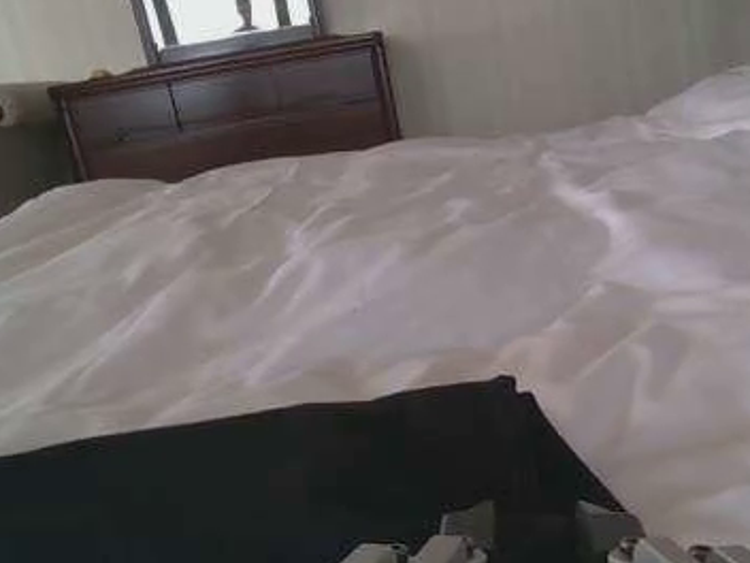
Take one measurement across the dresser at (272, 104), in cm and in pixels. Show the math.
True size ≈ 112.8 cm
Edge pixels: (69, 140), (388, 84)
Size in pixels = √((388 - 69)² + (140 - 84)²) = 324 px
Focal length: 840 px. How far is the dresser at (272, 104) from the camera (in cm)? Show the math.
Distance from the camera = focal length × true size / size in pixels = 840 × 112.8 / 324 = 292.4 cm
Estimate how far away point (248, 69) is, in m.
2.881
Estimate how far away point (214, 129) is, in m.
2.928
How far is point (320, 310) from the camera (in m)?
0.570
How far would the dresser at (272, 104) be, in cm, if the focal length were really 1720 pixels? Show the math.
Distance from the camera = focal length × true size / size in pixels = 1720 × 112.8 / 324 = 598.8 cm
